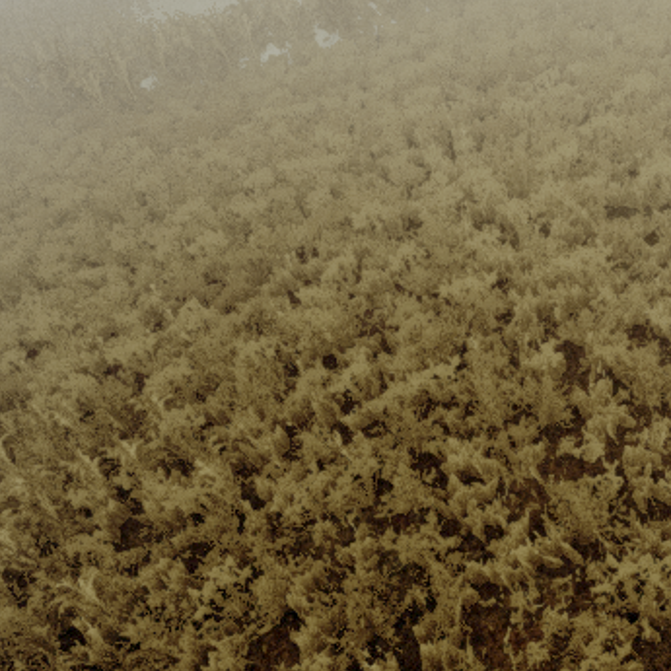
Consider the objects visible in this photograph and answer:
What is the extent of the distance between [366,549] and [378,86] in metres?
9.63

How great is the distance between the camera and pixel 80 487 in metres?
7.18

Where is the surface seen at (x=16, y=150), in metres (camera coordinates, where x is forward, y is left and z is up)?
(16.65, 7.71, 4.63)

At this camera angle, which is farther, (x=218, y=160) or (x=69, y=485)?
(x=218, y=160)

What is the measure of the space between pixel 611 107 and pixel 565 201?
259cm

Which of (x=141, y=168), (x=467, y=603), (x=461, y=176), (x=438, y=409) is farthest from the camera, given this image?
(x=141, y=168)

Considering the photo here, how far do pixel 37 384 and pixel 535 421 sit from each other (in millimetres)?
6463

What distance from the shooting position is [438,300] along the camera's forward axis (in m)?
7.44

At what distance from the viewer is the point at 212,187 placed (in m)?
11.0

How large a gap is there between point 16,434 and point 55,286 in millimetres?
4005

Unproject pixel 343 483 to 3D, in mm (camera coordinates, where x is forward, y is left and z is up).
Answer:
(5613, -110, -1292)

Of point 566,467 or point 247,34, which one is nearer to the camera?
point 566,467

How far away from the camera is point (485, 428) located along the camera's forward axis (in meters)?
5.74

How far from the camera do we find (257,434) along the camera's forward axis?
701cm

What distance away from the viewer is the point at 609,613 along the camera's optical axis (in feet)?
13.8

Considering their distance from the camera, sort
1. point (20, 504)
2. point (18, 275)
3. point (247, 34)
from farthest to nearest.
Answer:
point (247, 34) → point (18, 275) → point (20, 504)

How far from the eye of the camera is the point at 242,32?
17249 mm

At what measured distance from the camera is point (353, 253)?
8.83 meters

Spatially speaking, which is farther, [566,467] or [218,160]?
[218,160]

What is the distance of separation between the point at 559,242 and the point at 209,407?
450 centimetres

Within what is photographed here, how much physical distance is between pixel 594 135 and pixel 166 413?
6.93 meters

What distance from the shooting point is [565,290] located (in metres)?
6.47

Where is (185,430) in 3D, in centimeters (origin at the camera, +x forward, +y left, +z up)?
(703, 153, -100)
